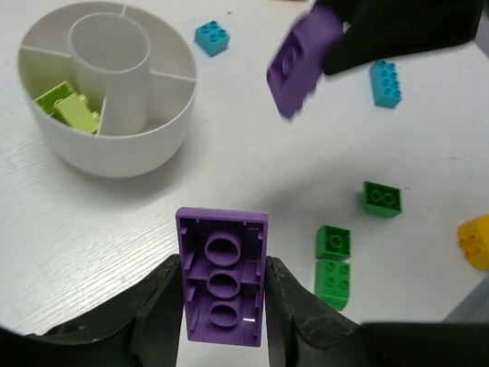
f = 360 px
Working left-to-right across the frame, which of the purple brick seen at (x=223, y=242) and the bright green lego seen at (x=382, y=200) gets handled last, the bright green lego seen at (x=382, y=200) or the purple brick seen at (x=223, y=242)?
the bright green lego
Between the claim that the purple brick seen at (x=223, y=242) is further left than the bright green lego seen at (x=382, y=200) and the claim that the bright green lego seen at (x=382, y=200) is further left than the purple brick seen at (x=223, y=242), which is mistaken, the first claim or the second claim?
the second claim
